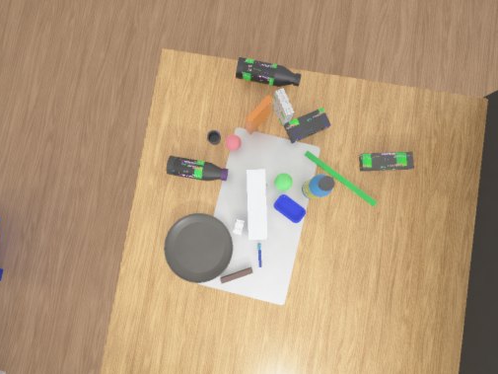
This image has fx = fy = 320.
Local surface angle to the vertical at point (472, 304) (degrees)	0 degrees
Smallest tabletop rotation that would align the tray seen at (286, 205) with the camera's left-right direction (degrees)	37 degrees
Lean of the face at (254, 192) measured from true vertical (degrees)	90 degrees
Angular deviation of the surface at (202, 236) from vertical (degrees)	90 degrees
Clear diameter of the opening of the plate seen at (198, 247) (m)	0.16 m
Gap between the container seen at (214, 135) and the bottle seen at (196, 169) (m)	0.05 m
